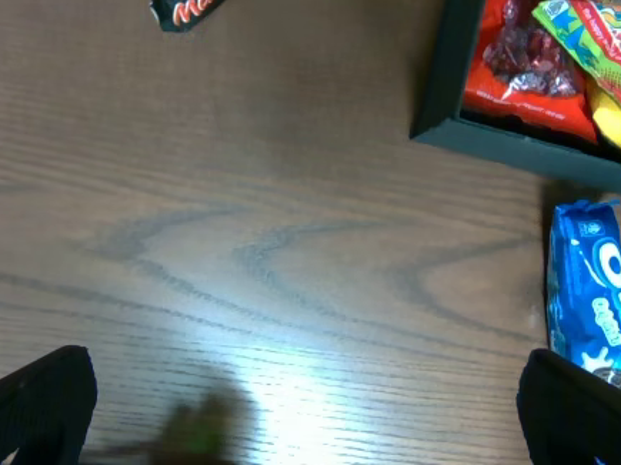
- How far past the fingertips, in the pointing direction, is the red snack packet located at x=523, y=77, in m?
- 0.231 m
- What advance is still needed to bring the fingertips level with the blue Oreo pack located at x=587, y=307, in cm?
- 17.3 cm
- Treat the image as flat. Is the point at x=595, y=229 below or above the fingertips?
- above
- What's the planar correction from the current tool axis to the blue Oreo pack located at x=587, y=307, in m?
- right by 0.187 m, down by 0.119 m
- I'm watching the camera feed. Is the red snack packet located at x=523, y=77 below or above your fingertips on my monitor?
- above
